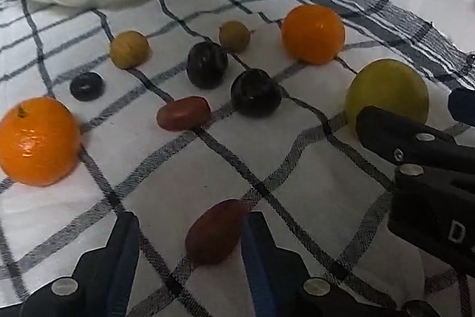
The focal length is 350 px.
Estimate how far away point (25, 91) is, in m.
0.227
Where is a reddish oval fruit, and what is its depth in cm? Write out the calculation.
Position in the image: (214, 232)
Endpoints: (201, 266), (228, 199)
Span in the image = √((228 - 201)² + (266 - 199)²) = 72 px
Real span ≈ 2.9 cm
Distance = focal length × real span / span in the image = 350 × 2.9 / 72 = 14.1 cm
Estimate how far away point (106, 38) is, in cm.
26.7
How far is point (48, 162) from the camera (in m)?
0.156
